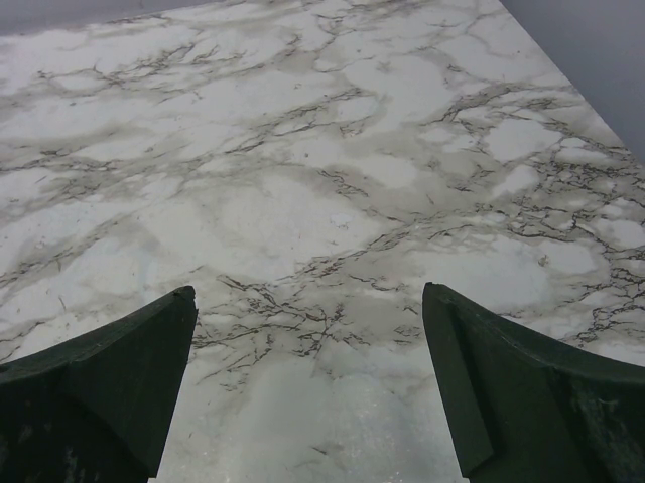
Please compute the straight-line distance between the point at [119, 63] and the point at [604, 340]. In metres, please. Around 0.445 metres.
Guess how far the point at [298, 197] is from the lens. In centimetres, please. Around 27.3 centimetres.
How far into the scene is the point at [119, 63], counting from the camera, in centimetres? Around 37.4 centimetres.
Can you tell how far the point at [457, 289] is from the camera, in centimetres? Around 23.0 centimetres.
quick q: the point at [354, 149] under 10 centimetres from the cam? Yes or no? No.
